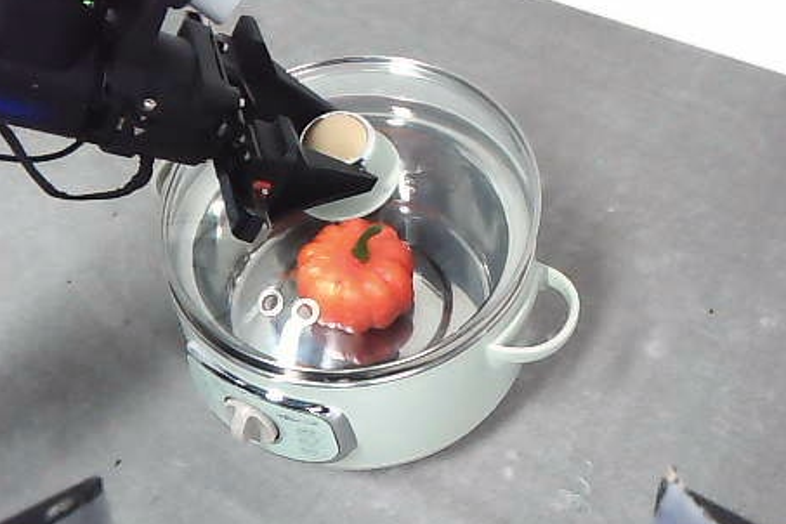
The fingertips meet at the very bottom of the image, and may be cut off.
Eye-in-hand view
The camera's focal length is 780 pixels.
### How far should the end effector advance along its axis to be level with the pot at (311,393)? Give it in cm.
29.1

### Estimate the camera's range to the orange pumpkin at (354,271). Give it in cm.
51.0

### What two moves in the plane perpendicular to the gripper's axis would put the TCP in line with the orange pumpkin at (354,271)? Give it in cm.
1.9 to the left and 6.5 down

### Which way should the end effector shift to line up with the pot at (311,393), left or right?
left

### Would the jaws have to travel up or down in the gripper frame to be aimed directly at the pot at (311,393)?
down

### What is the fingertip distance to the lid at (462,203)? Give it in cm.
43.0

